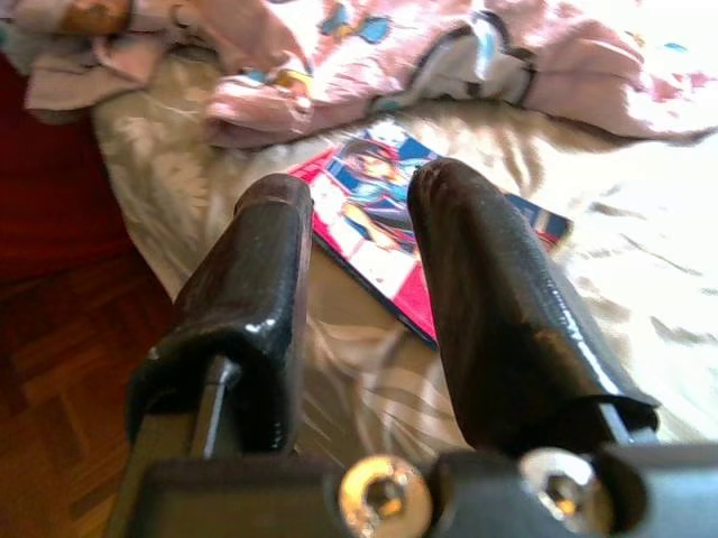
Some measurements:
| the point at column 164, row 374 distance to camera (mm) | 69 |
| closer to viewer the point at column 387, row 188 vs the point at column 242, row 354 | point at column 242, row 354 |
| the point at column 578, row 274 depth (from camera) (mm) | 361 |
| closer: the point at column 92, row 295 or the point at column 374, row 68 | point at column 374, row 68 |
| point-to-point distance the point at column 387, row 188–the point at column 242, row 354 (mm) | 341 |
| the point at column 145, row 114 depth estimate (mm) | 511 |
